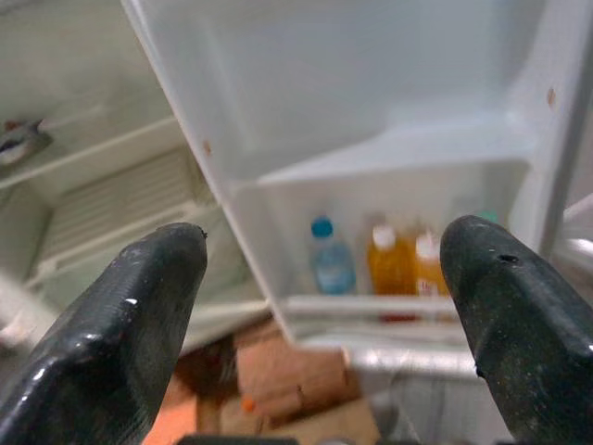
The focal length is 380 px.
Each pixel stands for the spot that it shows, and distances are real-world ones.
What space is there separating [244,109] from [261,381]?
53.0cm

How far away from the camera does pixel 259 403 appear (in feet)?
2.49

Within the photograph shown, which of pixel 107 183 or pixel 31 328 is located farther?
pixel 107 183

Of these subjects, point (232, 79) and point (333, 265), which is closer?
point (232, 79)

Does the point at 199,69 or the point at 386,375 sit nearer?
the point at 199,69

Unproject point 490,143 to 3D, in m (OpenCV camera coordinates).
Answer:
(0.188, -0.075, 0.365)

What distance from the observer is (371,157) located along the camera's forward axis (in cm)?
40.6

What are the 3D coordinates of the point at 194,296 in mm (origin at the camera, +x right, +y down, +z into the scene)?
(-27, 20, 97)

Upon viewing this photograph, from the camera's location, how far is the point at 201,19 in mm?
343

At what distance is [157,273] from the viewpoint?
72 mm

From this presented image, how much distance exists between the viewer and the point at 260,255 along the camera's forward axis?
51.5 cm

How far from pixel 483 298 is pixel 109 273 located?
0.247 ft

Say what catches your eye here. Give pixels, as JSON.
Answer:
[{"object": "water bottle", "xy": [329, 262]}]

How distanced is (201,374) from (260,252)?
55.2 centimetres

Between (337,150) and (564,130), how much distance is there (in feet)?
0.70

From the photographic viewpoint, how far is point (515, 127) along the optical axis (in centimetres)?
35.0

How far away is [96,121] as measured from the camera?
1.921 feet

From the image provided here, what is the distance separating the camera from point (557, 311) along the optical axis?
61mm
